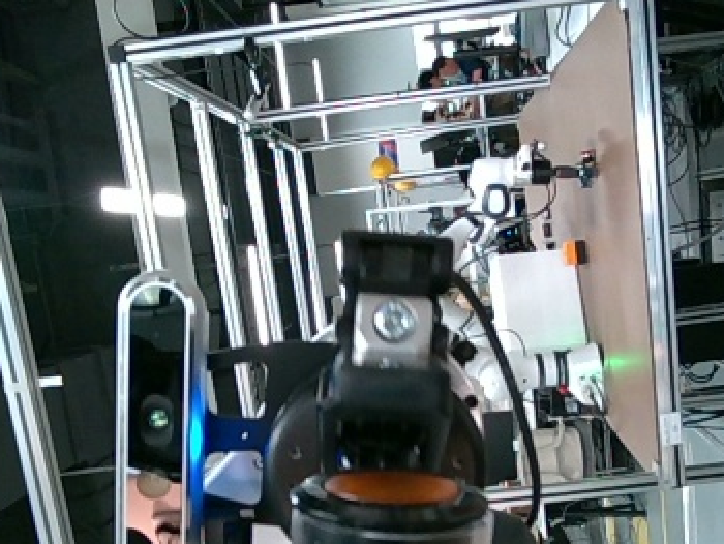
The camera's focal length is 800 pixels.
I want to know how far pixel (164, 503) is from pixel (551, 344). Report lengths in centimeters. Just the number.

254

What's the as-the-crow-flies distance from pixel (613, 112) to pixel (642, 464)? Report lengths in centimeters. Just the number.

92

What's the z-distance of pixel (551, 344) from the camera? Report lengths in centimeters. Just the number.

269

From this vantage point, how far off is pixel (642, 464)? Report lengths in centimeters. Just the number.

204

What depth would a depth sensor at the camera report for pixel (164, 503)? Report lengths in centimeters. Just the number.

26

